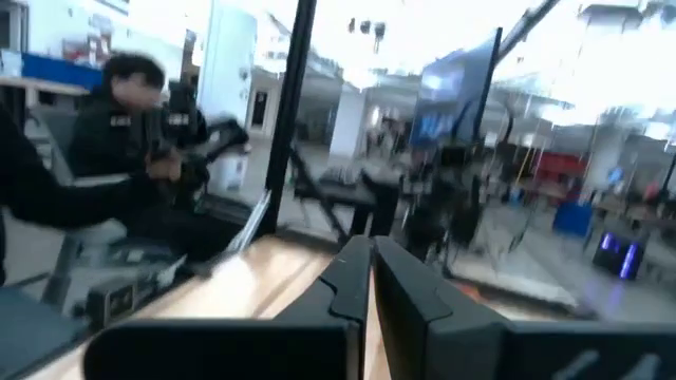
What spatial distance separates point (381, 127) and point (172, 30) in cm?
269.8

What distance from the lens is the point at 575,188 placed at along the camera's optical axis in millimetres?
4469

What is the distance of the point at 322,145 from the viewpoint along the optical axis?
456.4 centimetres

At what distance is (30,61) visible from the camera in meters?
2.023

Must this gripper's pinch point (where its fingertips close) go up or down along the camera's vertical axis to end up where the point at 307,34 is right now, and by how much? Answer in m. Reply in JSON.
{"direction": "up", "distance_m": 0.381}

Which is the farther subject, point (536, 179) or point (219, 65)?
point (536, 179)

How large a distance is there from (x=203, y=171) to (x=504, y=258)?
3.666 metres

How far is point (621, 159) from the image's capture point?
4257 millimetres

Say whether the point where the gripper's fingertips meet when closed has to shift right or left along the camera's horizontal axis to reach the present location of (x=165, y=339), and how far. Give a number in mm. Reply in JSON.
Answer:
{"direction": "left", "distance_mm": 29}

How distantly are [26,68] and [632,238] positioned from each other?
5.952 meters

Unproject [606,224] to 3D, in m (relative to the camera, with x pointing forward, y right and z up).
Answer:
(4.437, 3.482, -0.410)

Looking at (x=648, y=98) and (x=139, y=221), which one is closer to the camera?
(x=139, y=221)

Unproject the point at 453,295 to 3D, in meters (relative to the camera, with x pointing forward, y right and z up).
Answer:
(0.068, 0.023, -0.020)

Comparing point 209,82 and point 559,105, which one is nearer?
point 209,82

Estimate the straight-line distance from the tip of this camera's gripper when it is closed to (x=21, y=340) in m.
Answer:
0.477

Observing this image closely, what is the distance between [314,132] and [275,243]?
12.699 feet

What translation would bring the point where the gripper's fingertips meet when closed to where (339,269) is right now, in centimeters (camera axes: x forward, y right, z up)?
(-2.9, -1.0, 0.1)

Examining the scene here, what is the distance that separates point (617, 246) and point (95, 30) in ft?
20.509

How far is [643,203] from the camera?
4.233 m

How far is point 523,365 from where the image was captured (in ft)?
0.120

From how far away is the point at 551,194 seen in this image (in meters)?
4.554

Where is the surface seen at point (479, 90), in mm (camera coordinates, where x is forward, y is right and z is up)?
(1085, 443, 324)

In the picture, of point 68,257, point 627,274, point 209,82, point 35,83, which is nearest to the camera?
point 68,257

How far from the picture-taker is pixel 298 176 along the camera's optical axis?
0.907m

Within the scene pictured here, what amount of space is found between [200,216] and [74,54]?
3623 millimetres

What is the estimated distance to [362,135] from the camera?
174.98 inches

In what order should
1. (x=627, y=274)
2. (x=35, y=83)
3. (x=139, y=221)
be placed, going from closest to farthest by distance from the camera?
(x=139, y=221), (x=35, y=83), (x=627, y=274)
